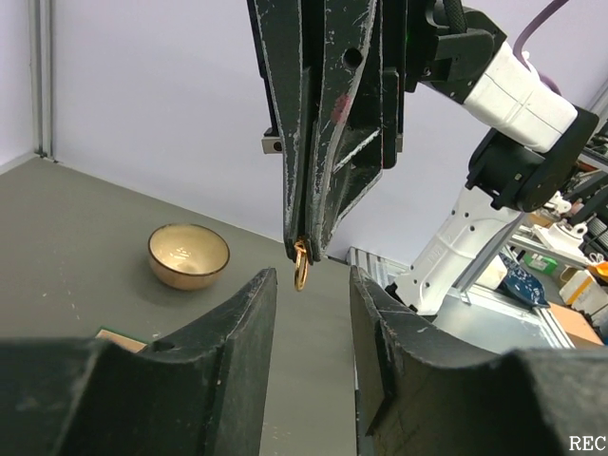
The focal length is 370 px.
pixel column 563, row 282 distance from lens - 123.8 inches
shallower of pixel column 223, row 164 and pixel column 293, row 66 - Pixel column 293, row 66
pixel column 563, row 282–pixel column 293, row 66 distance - 147.5 inches
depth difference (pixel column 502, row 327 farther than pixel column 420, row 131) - 4.6 inches
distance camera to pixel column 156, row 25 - 26.8 inches
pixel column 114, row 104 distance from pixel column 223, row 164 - 9.9 inches
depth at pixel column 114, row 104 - 30.1 inches
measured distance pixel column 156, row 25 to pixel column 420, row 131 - 21.4 inches
